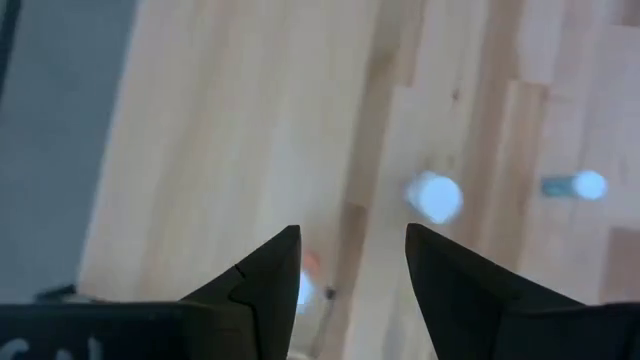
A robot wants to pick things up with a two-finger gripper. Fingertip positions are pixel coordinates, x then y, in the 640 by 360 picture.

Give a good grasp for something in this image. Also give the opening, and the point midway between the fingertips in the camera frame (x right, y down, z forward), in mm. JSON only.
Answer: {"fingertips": [[566, 164], [571, 209]], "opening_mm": 47, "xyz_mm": [253, 4, 330]}

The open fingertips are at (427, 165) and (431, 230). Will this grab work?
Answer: Yes

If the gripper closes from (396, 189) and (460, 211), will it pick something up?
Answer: Yes

